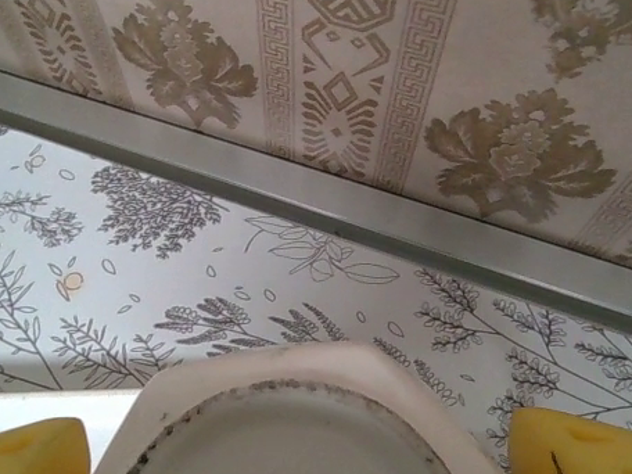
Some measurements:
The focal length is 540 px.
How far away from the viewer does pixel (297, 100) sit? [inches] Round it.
9
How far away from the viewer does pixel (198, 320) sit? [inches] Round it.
8
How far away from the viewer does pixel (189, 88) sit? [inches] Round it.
10
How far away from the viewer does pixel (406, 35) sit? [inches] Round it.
7
